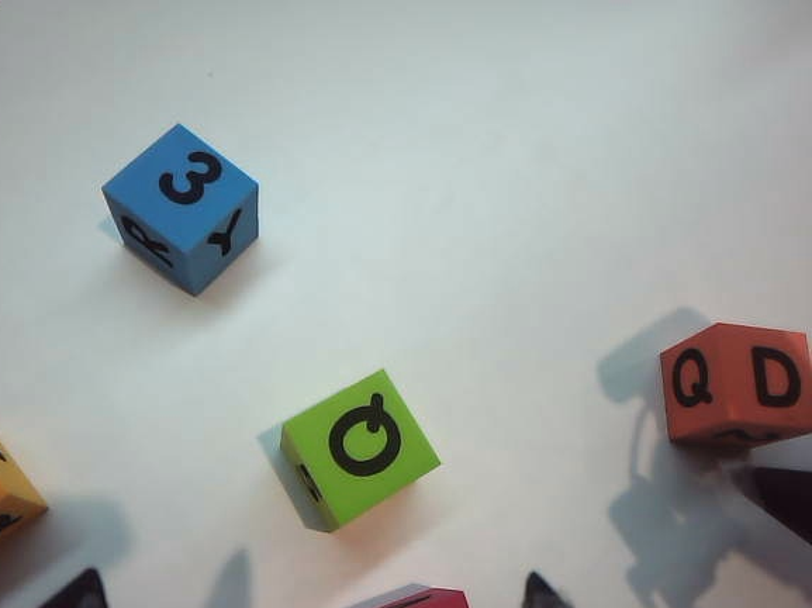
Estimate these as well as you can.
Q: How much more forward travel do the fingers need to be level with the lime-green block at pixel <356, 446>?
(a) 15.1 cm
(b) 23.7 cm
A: a
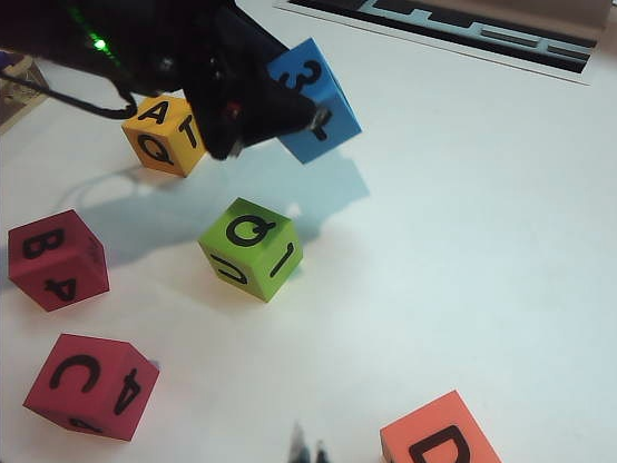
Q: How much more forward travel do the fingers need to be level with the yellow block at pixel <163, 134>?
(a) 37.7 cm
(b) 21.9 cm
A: a
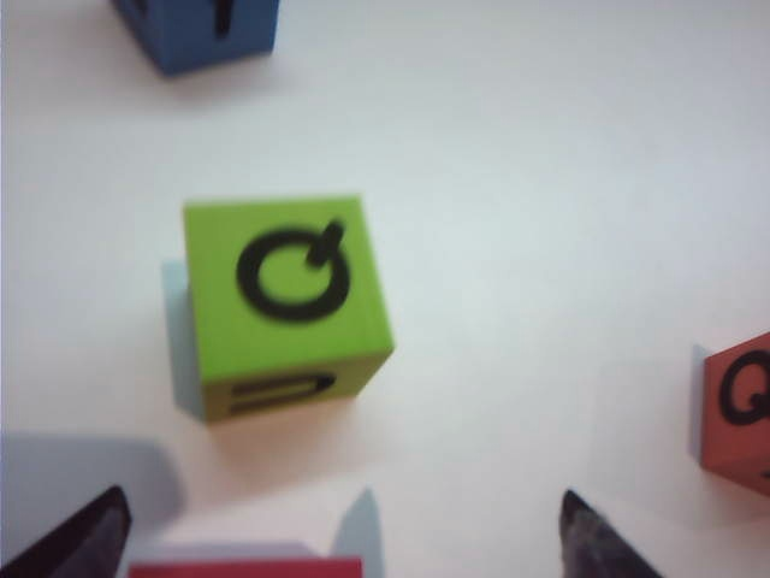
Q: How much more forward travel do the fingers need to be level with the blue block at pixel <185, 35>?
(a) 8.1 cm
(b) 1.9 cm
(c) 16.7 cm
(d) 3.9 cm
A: c
